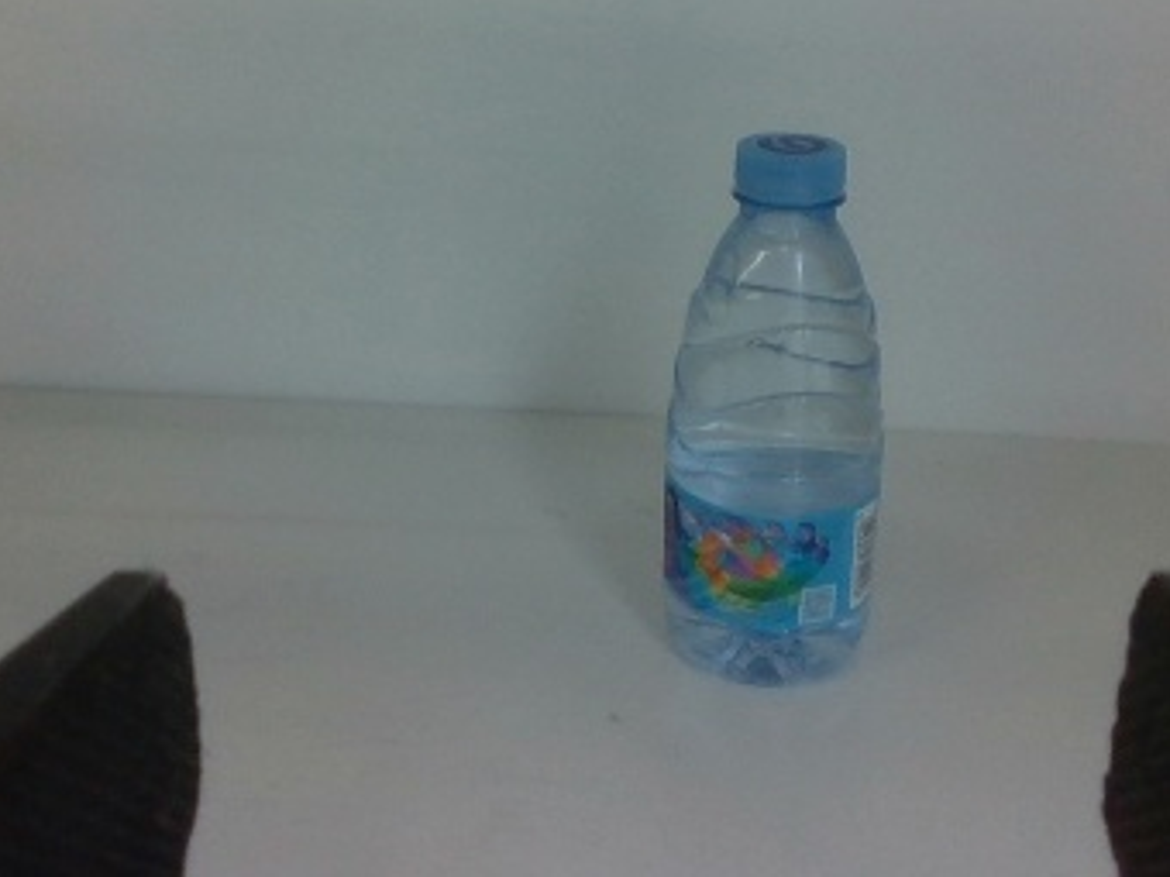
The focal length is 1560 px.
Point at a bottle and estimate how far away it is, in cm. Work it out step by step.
Position in the image: (772, 486)
Edges: (763, 683), (790, 137)
Size in the image = sqrt((790 - 763)**2 + (683 - 137)**2) = 547 px
True size ~ 16.9 cm
Distance from the camera = focal length * true size / size in the image = 1560 * 16.9 / 547 = 48.2 cm
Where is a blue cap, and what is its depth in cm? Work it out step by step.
Position in the image: (786, 159)
Edges: (738, 171), (844, 171)
Size in the image = 844 - 738 = 106 px
True size ~ 3.0 cm
Distance from the camera = focal length * true size / size in the image = 1560 * 3.0 / 106 = 44.2 cm
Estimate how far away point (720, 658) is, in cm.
48.2
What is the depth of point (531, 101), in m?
0.638
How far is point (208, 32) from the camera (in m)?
0.641
